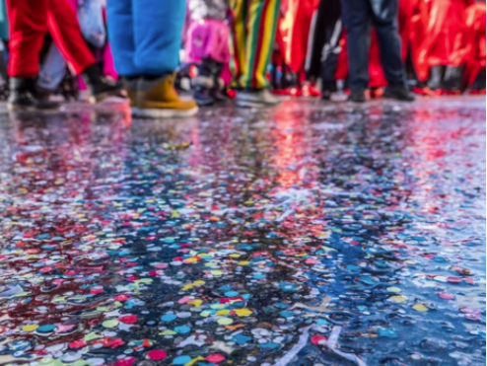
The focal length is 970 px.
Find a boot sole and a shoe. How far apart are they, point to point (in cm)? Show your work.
Boot sole: at (163, 112), depth ≈ 383.4 cm
Shoe: at (162, 99), depth ≈ 380.9 cm
Difference across the image ≈ 5.2 cm
Depth difference = 383.4 - 380.9 = 2.5 cm
Distance = √(difference across the image² + depth difference²) = √(5.2² + 2.5²) = 5.8 cm
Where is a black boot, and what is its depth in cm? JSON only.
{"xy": [27, 97], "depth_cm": 445.8}
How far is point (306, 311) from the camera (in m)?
1.943
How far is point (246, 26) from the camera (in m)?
4.623
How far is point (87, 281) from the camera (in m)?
2.011
